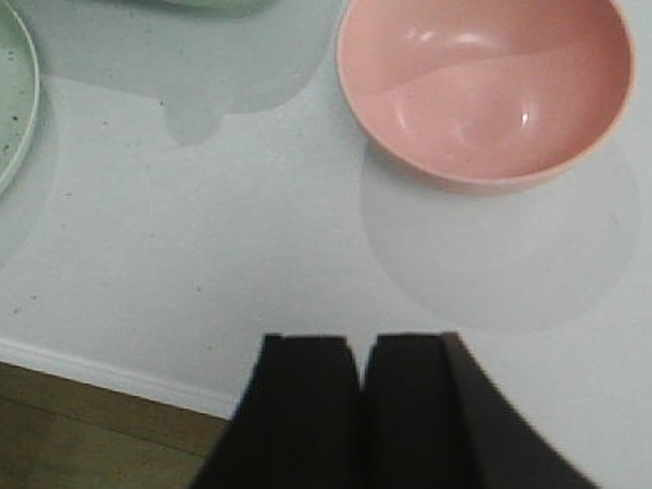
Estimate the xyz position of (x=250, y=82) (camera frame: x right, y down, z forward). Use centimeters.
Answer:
(-4.1, -8.8, 41.6)

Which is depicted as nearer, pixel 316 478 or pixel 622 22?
pixel 316 478

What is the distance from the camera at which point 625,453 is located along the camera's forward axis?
0.337 meters

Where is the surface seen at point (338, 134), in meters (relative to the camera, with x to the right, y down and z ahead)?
(0.007, -0.058, 0.402)

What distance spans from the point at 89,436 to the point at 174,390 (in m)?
0.913

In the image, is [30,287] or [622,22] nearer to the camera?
[622,22]

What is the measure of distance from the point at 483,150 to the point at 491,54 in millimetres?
53

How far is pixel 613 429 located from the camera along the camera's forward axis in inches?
13.40

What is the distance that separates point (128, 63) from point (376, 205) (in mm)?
160

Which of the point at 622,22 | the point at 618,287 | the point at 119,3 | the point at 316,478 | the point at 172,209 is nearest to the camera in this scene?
the point at 316,478

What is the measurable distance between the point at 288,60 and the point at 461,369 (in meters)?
0.345

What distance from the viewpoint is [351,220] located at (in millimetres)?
384

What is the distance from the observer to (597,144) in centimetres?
31.6

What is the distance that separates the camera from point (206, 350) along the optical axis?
36.5cm

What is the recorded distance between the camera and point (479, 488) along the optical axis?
76mm

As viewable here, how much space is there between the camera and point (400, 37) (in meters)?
0.388

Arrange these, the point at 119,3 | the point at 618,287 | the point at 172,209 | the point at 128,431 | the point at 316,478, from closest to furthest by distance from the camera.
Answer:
the point at 316,478, the point at 618,287, the point at 172,209, the point at 119,3, the point at 128,431

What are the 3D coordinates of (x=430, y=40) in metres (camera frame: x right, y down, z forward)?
(0.054, -0.106, 0.394)

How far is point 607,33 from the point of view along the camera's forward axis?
0.349 m

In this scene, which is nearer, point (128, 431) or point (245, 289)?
point (245, 289)

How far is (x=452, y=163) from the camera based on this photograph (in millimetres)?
380

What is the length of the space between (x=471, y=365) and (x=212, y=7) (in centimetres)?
34.4

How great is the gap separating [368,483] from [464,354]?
0.026m
